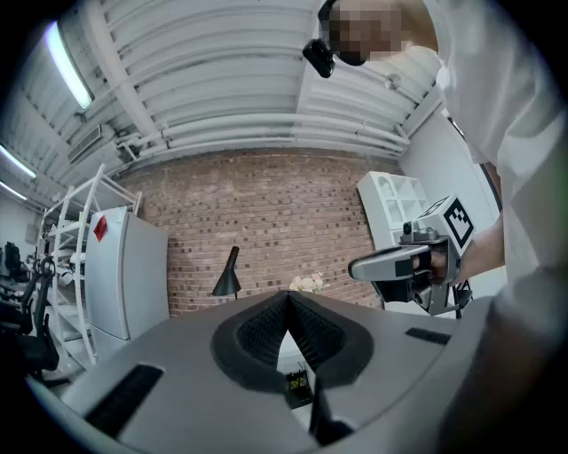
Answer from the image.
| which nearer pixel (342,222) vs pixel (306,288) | pixel (306,288) |
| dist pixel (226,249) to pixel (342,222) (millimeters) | 1198 |
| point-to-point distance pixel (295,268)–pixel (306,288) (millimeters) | 556 |
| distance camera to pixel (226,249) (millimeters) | 1153 |
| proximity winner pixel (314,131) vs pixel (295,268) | pixel (295,268) |
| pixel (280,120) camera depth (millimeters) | 1197 |
